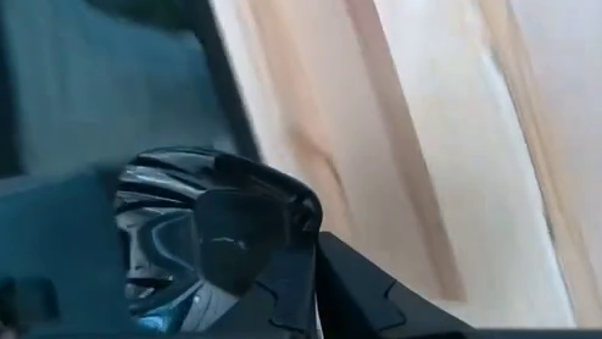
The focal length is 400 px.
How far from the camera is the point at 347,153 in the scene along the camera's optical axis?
18.2 centimetres

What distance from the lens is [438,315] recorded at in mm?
63

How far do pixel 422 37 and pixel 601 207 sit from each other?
0.260 feet

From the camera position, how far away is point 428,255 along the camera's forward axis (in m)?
0.17

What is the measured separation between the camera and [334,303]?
0.08m

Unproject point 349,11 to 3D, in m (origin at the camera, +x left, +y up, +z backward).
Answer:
(-0.019, 0.064, -0.163)

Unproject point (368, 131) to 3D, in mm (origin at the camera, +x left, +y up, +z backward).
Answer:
(-29, 16, -171)

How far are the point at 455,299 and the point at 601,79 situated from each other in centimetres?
9.4

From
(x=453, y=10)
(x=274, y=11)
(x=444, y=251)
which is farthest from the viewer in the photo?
(x=274, y=11)

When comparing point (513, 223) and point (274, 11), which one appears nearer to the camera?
point (513, 223)

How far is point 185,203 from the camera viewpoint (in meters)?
0.13

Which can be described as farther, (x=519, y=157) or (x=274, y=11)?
(x=274, y=11)

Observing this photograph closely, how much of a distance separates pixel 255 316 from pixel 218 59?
0.628 ft

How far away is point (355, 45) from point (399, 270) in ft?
0.33

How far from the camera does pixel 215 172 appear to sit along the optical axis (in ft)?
0.41

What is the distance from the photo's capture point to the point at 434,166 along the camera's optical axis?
0.15 metres

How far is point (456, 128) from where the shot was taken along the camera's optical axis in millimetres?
146

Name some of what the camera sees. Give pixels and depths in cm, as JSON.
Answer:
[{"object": "round plate", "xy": [202, 242], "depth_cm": 12.7}]
